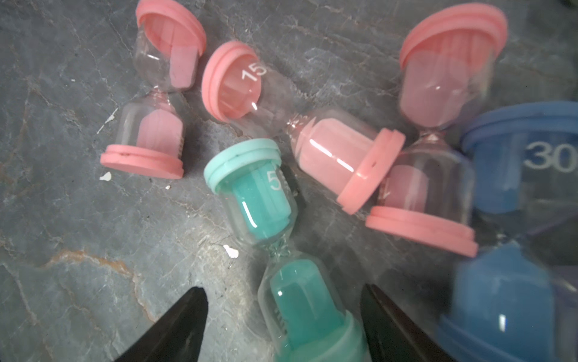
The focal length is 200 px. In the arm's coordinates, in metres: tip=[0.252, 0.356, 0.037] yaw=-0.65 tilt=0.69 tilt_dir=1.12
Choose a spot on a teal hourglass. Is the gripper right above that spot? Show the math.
Teal hourglass: at (259, 200)
Going straight down, the gripper lands at: (292, 281)
Error right in the picture ~ -0.013 m
Error up in the picture ~ 0.042 m
Picture right, in the arm's axes = (cos(yaw), sin(yaw)) = (cos(-0.65), sin(-0.65)) = (0.796, -0.605)
Picture up, in the arm's axes = (-sin(yaw), cos(yaw)) = (0.605, 0.796)
Move = error right * picture right + error up * picture up = -0.013 * (0.796, -0.605) + 0.042 * (0.605, 0.796) = (0.015, 0.041) m
Target = tip + move = (0.252, 0.356) + (0.015, 0.041) = (0.267, 0.397) m
Distance to move = sqrt(0.015**2 + 0.041**2) = 0.044 m
Lined up (within 0.02 m)? 0.044 >= 0.02, so no
